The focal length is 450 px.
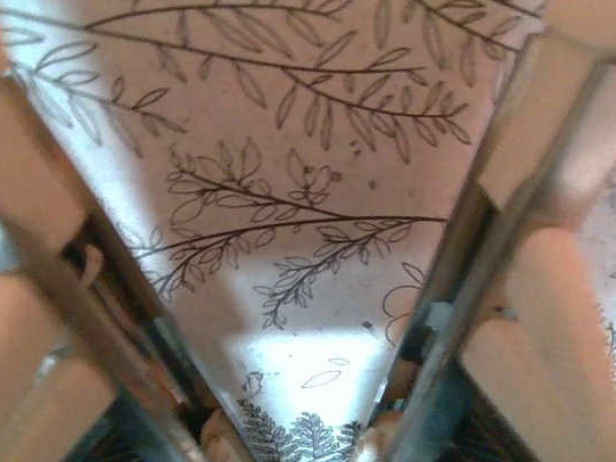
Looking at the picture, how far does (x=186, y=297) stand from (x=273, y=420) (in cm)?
3.8

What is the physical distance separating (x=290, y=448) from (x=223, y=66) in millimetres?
86

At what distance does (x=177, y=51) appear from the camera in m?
0.06

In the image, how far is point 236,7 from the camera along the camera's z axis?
0.06 meters

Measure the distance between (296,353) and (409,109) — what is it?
5.2cm

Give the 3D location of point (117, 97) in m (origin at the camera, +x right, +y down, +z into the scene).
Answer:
(-0.028, -0.020, 0.064)

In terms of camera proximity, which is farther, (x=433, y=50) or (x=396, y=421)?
(x=396, y=421)

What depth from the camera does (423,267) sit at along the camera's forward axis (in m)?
0.08

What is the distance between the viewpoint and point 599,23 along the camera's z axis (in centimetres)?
5.2

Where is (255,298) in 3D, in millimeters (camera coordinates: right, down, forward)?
(-10, 13, 83)

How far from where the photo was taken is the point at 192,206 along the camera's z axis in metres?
0.07

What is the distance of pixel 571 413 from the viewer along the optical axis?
47 millimetres

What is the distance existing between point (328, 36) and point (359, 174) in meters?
0.02

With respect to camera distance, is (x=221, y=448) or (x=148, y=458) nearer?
(x=148, y=458)

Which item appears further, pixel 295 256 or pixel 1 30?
pixel 295 256

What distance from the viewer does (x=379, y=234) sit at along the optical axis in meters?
0.08

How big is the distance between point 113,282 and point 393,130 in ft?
0.16

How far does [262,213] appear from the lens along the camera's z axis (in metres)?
0.07

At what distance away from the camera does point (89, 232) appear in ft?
0.20

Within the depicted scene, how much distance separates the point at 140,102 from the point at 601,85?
0.194 ft

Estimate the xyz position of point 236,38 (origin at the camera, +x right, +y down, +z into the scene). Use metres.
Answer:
(-0.010, -0.027, 0.061)
